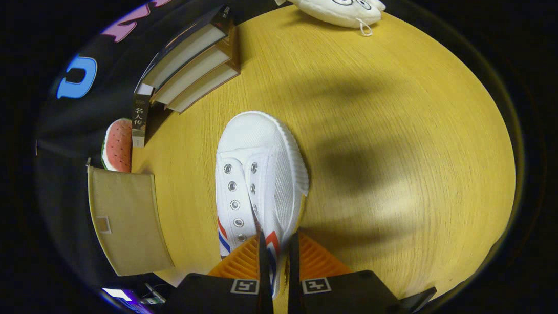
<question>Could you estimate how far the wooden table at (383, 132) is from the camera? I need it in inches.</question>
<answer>approx. 5.7 in</answer>
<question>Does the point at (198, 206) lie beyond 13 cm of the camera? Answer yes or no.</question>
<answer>yes</answer>
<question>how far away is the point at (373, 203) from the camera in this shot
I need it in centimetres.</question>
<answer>approx. 13.9 cm</answer>
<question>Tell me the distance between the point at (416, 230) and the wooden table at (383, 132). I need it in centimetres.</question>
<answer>approx. 12.2 cm</answer>
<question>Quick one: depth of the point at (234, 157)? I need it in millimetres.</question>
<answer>approx. 154 mm</answer>
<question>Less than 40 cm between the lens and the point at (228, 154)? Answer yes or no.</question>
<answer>yes</answer>
